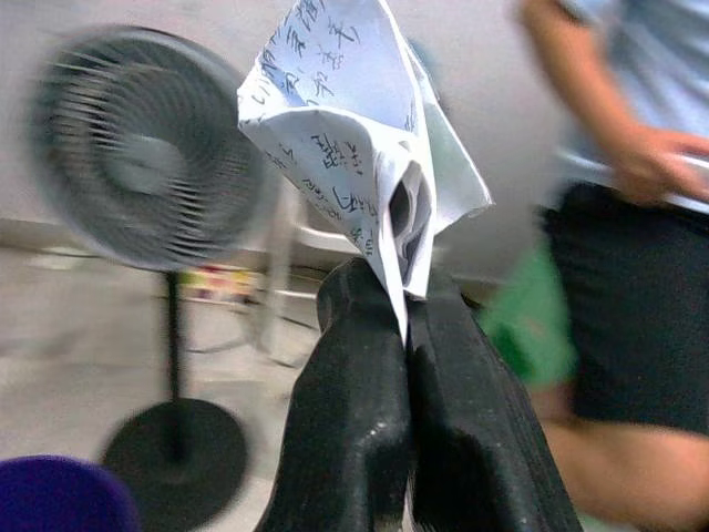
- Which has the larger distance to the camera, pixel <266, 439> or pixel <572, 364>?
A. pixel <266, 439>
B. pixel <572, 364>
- A
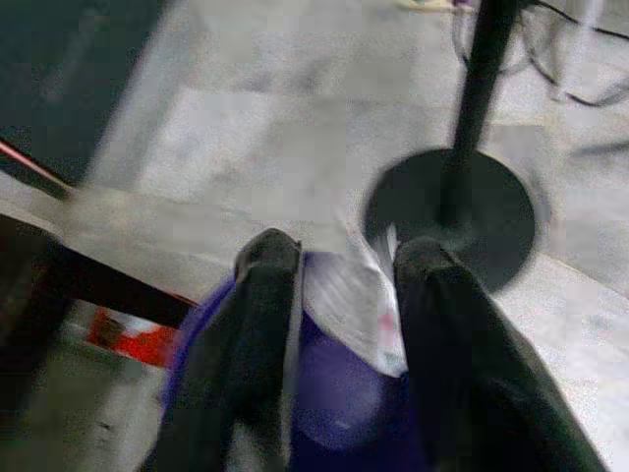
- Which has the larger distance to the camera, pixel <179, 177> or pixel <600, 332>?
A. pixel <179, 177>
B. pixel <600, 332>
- A
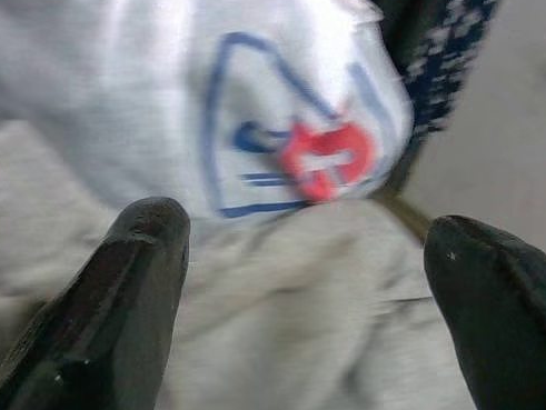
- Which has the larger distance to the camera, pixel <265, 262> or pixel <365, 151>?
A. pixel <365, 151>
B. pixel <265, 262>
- A
